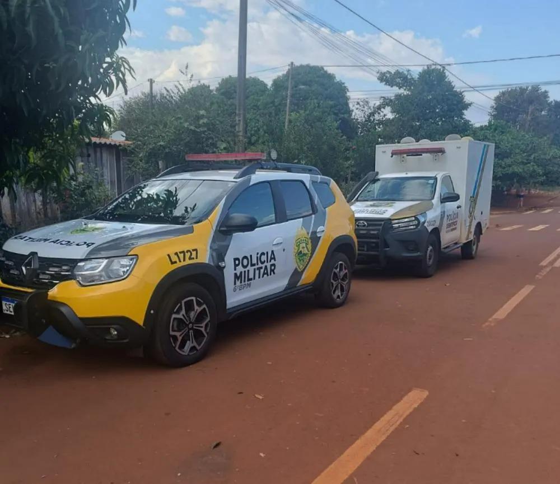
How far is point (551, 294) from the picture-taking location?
8414 millimetres

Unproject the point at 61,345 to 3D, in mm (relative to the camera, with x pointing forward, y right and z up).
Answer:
(4535, -1790, -850)

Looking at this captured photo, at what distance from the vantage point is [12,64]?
4.47 m

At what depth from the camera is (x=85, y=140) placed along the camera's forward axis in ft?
23.6

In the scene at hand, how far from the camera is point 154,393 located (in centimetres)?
441

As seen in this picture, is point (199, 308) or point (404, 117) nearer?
point (199, 308)

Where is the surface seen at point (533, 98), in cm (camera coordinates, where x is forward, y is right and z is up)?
(6719, 3087, 1749)

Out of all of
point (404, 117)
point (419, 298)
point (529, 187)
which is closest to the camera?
point (419, 298)

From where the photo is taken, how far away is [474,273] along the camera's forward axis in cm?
1029

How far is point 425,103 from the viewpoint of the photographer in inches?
1101

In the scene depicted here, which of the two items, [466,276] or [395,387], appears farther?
[466,276]

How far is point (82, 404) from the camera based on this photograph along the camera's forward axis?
4.18 m

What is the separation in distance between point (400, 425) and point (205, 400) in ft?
4.86

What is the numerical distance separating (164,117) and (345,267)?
22.8 ft

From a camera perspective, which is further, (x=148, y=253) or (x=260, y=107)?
(x=260, y=107)

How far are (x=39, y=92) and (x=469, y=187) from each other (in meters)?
8.88

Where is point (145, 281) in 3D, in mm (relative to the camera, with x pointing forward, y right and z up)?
(4535, -1100, -322)

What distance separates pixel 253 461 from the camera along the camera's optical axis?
342 centimetres

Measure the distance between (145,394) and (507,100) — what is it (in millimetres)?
73218

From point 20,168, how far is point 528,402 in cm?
552

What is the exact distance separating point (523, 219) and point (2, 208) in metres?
22.9

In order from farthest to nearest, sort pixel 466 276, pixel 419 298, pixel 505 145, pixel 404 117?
pixel 505 145, pixel 404 117, pixel 466 276, pixel 419 298

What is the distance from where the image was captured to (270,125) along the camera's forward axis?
15516 millimetres
